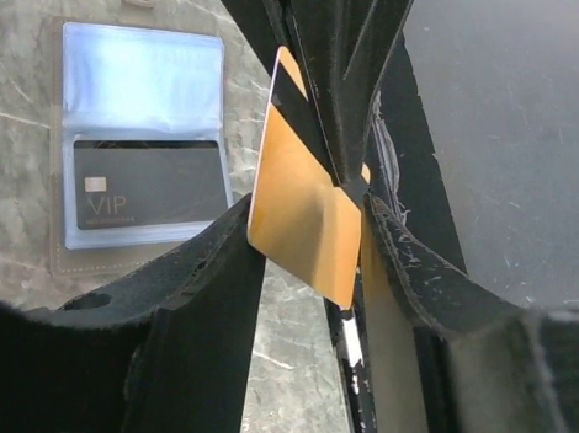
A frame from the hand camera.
Measured against the claw, the black VIP card @ <147, 185> lies left.
The arm's lateral step to align the jaws with the gold credit card @ <299, 214> is 0.003 meters to the left.
